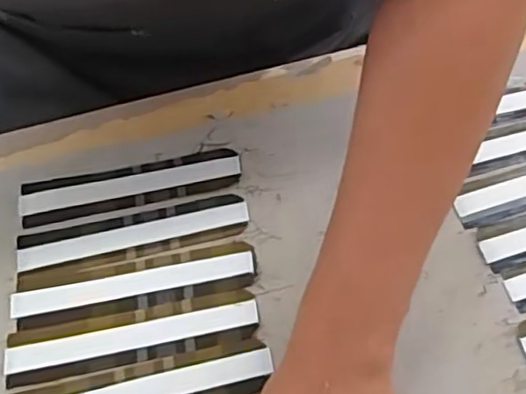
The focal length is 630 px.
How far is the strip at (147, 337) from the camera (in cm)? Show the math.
Endpoints: (5, 363), (257, 312)
Real size ≈ 15.2 cm
Apparent size = √((257 − 5)² + (363 − 312)²) = 257 px
Depth = focal length × real size / apparent size = 630 × 15.2 / 257 = 37.3 cm
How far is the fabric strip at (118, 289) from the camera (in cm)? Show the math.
Endpoints: (10, 306), (253, 263)
Real size ≈ 15.2 cm
Apparent size = √((253 − 10)² + (306 − 263)²) = 247 px
Depth = focal length × real size / apparent size = 630 × 15.2 / 247 = 38.8 cm
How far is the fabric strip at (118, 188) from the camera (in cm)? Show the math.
Endpoints: (18, 206), (240, 167)
Real size ≈ 15.3 cm
Apparent size = √((240 − 18)² + (206 − 167)²) = 225 px
Depth = focal length × real size / apparent size = 630 × 15.3 / 225 = 42.8 cm
